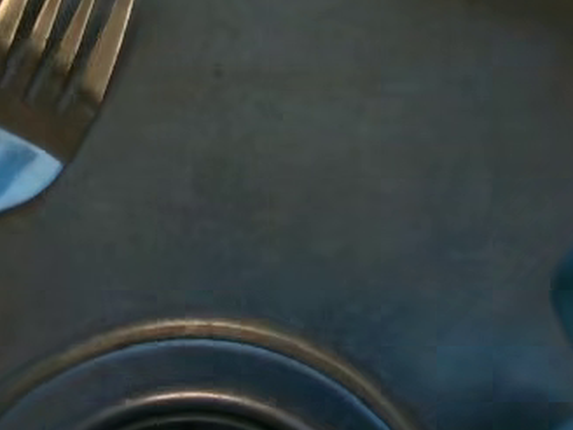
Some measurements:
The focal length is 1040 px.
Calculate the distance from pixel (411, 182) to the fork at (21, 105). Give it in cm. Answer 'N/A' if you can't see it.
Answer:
7.8
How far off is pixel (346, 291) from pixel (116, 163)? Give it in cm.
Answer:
5.2
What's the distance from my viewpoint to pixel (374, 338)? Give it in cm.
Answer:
20.7
